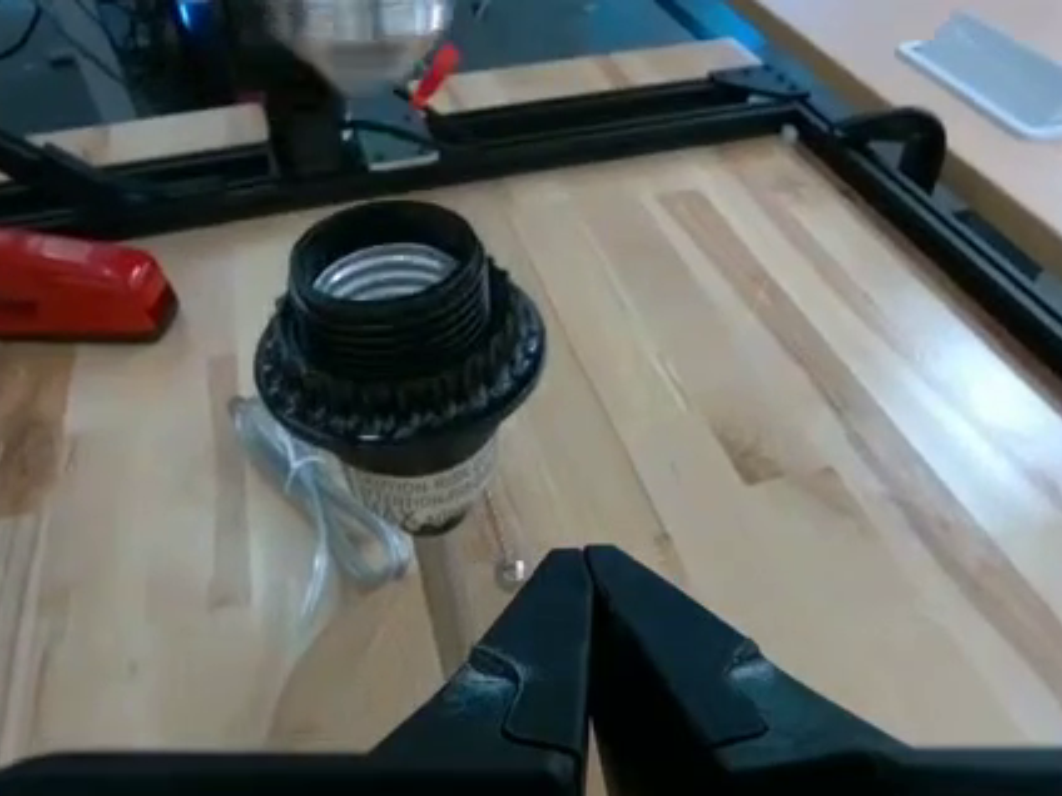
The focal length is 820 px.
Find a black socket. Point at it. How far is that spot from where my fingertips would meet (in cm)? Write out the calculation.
Where the fingertips would meet: at (609, 579), depth: about 10.9 cm
Black socket: at (402, 341), depth: about 13.3 cm
Forward = object depth - fingertip depth = 13.3 - 10.9 = 2.4 cm
Right of the fingertips: about -3.1 cm
Down from the fingertips: about -3.5 cm
Total distance = sqrt(forward^2 + right^2 + down^2) = sqrt(2.4^2 + (-3.1)^2 + (-3.5)^2) = 5.3 cm
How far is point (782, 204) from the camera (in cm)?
56.5
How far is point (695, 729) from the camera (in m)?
0.065
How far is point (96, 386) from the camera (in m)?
0.450
